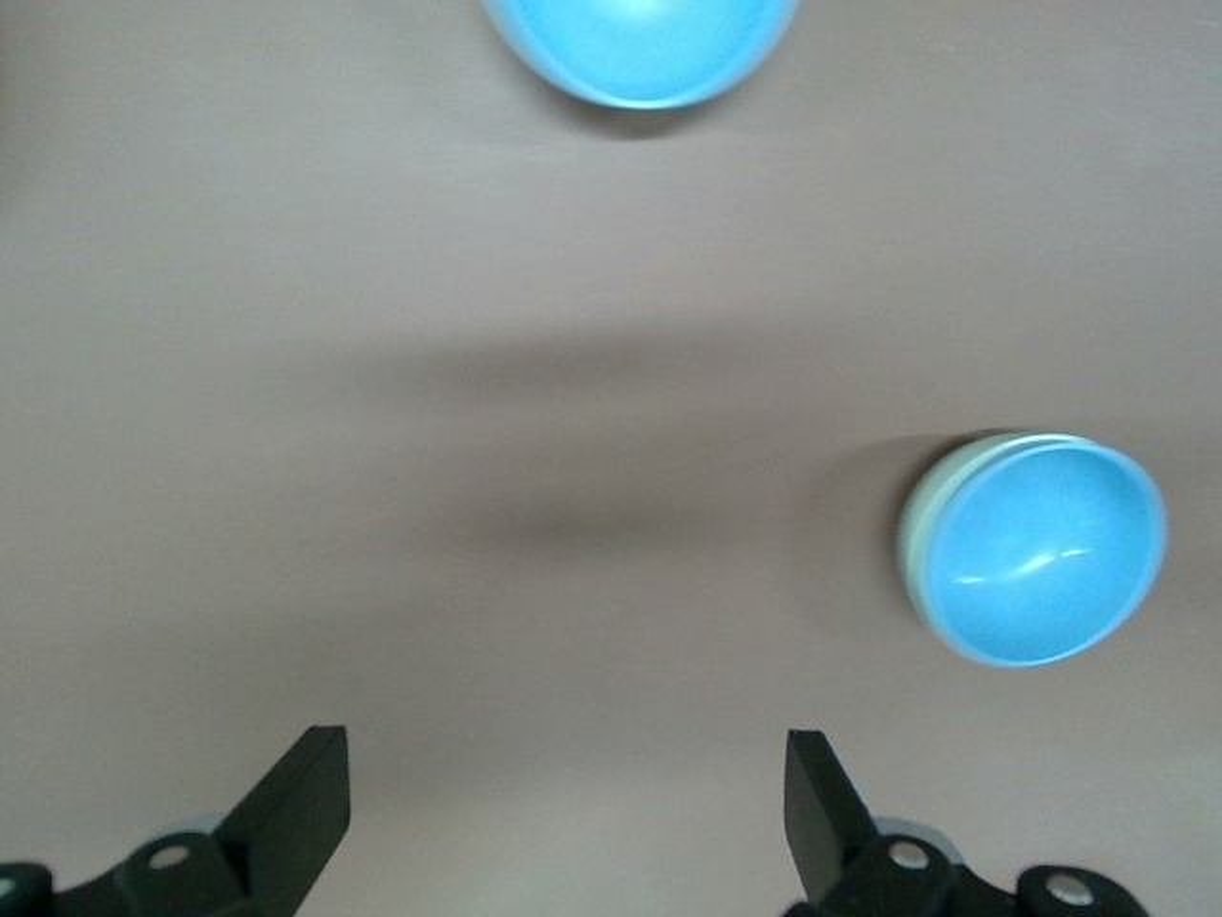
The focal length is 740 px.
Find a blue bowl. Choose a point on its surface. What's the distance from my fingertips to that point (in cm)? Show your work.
Where the fingertips would meet: pixel (570, 746), depth ≈ 16.4 cm
Blue bowl: pixel (1045, 549), depth ≈ 45.3 cm
Ahead = object depth - fingertip depth = 45.3 - 16.4 = 28.9 cm
Right of the fingertips ≈ 27.5 cm
Down from the fingertips ≈ -1.1 cm
Total distance = √(ahead² + right² + down²) = √(28.9² + 27.5² + (-1.1)²) = 39.9 cm
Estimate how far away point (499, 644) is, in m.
0.452
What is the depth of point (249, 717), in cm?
44.7
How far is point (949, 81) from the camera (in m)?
0.382
